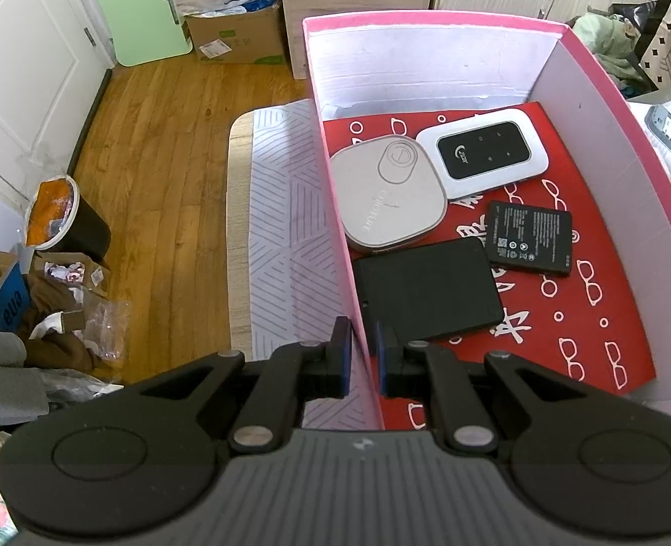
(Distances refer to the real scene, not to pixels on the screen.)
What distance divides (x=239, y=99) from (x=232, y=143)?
3.527 ft

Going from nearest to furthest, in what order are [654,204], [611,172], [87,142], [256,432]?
1. [256,432]
2. [654,204]
3. [611,172]
4. [87,142]

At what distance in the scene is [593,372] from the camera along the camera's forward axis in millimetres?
205

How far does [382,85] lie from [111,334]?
3.466ft

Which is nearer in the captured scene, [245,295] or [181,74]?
[245,295]

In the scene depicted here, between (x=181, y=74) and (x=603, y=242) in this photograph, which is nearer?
(x=603, y=242)

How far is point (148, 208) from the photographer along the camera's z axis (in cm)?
110.1

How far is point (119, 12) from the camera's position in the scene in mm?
1065

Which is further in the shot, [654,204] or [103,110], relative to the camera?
[103,110]

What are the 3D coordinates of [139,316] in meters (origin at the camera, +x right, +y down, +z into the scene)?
(-0.575, 0.137, 0.997)

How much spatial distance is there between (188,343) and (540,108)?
0.97 metres

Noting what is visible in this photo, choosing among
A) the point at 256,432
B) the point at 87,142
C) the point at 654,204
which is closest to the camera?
the point at 256,432

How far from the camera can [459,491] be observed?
0.05m

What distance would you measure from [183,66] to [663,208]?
1.62 metres

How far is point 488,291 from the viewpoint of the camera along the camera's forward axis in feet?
0.73

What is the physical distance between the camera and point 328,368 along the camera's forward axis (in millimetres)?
98

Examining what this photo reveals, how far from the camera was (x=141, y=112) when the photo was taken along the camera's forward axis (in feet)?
4.04

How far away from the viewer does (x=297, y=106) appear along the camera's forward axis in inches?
11.93

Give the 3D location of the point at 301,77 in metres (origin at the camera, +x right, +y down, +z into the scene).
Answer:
(-0.134, -0.702, 1.236)

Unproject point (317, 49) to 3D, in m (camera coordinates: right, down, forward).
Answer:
(-0.014, -0.149, 0.221)

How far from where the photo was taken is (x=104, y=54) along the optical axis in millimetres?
1220

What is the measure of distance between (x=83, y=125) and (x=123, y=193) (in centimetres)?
44.7

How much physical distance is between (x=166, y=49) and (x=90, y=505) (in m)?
1.73
